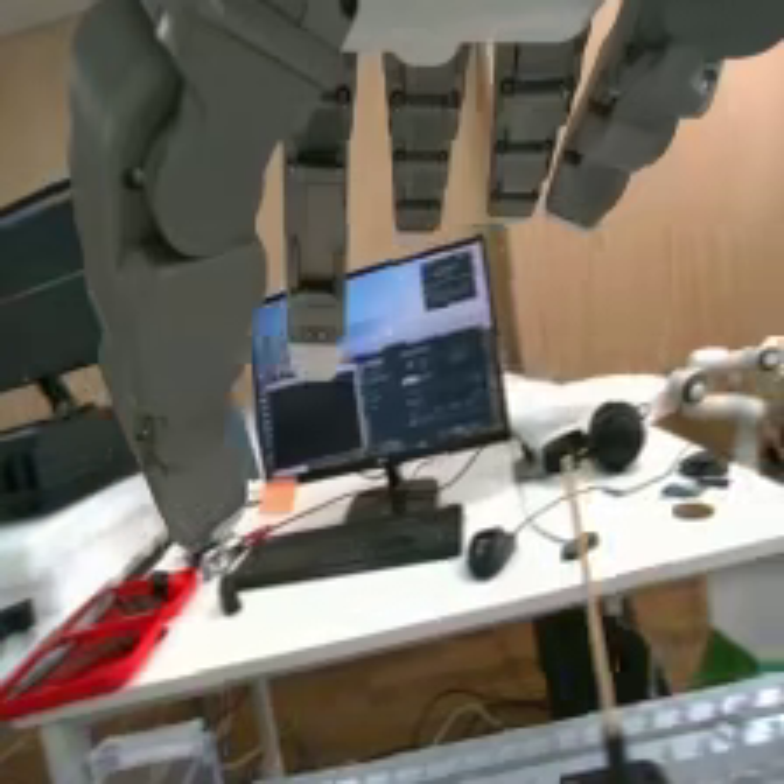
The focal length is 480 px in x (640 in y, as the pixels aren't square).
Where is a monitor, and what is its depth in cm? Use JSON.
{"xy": [421, 365], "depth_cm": 100.2}
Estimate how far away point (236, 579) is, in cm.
87.3
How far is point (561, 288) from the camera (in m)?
2.37
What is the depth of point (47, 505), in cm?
100.2
